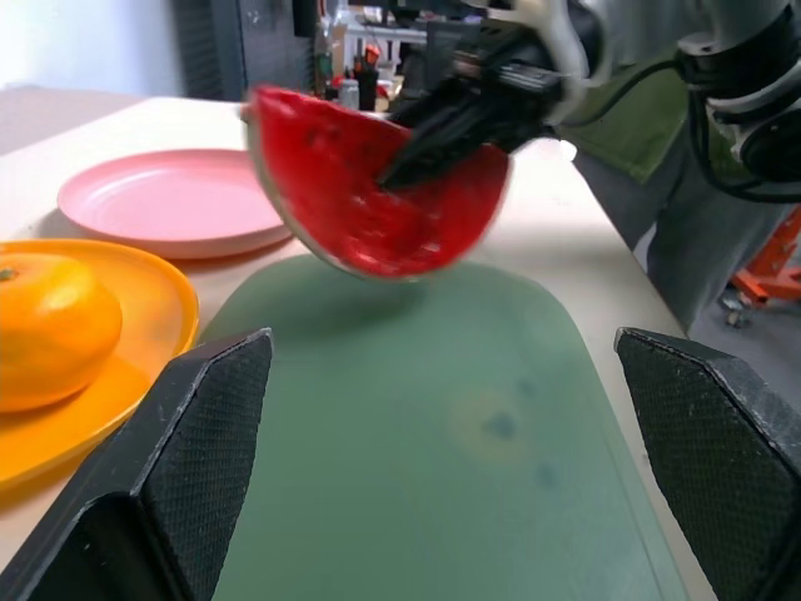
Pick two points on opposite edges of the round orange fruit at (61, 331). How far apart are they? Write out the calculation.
Real span: about 6.4 cm
Edge pixels: (61, 256), (61, 398)
Span in the image = 398 - 256 = 142 px
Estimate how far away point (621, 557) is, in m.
0.180
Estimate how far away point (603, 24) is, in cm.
26.1
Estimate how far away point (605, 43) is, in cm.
26.5
